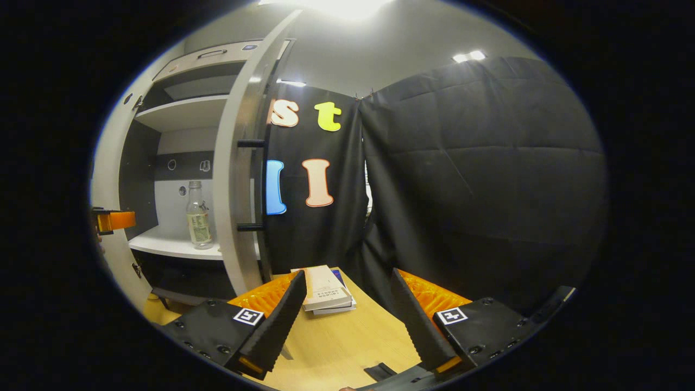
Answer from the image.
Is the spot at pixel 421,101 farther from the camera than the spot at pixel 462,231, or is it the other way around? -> spot at pixel 421,101
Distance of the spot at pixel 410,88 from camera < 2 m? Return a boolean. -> true
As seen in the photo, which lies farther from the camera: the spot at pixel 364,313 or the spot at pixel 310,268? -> spot at pixel 310,268
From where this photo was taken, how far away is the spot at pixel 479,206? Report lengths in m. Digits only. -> 0.512
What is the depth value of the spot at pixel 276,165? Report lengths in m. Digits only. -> 0.766
